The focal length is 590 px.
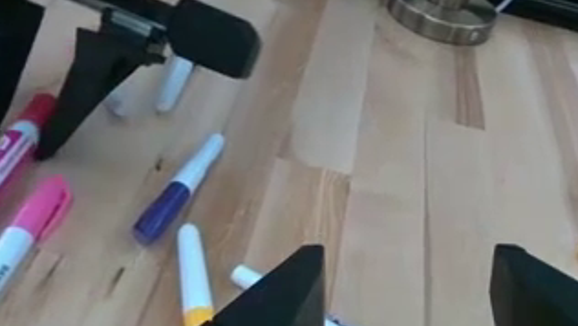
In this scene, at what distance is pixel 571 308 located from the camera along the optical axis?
75mm

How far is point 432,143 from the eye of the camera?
1.235ft

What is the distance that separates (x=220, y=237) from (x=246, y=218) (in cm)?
1.8

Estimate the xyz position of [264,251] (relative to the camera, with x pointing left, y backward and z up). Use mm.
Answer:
(11, -287, -43)

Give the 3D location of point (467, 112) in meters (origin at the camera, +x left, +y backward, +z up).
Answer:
(-0.127, -0.411, 0.036)

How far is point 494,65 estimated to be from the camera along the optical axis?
1.560 ft

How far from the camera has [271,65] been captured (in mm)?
419

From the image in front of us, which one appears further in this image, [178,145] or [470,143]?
[470,143]

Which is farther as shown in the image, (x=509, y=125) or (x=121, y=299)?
(x=509, y=125)

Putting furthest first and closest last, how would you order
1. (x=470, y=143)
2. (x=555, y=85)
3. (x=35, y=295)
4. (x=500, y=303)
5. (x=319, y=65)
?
(x=555, y=85) → (x=319, y=65) → (x=470, y=143) → (x=35, y=295) → (x=500, y=303)

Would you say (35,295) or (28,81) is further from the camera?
(28,81)

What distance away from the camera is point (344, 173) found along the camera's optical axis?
0.34 metres

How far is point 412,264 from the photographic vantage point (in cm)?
29.4

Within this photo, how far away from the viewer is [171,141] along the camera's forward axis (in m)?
0.34

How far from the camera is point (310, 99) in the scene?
0.39 m

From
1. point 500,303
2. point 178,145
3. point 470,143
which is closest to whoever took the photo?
point 500,303

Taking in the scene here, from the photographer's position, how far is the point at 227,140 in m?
0.35

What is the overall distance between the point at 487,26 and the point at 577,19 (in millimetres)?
129

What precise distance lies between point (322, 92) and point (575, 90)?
222mm

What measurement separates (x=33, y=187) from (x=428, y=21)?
0.33 meters

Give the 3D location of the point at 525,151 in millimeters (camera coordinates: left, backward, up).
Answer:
(-161, -386, 8)

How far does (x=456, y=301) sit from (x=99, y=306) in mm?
161

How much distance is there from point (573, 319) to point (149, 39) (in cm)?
24.8
